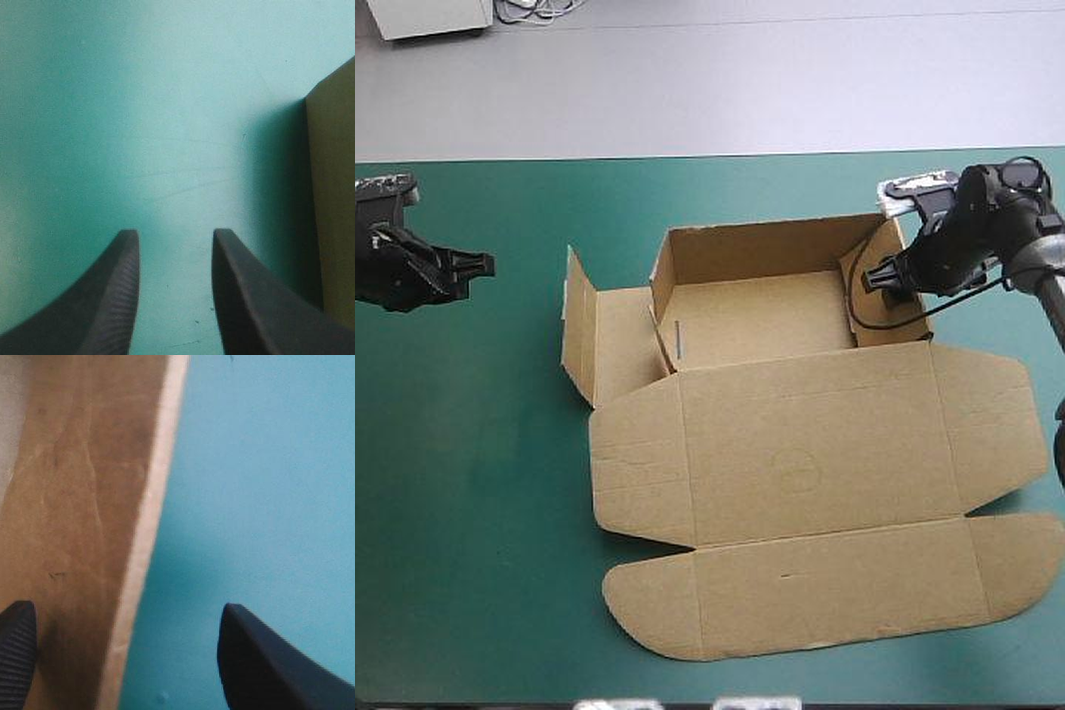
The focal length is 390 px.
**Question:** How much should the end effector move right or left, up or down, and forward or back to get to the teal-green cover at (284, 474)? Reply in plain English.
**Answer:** Head 7.5 cm to the right, 3.0 cm up and 8.2 cm forward.

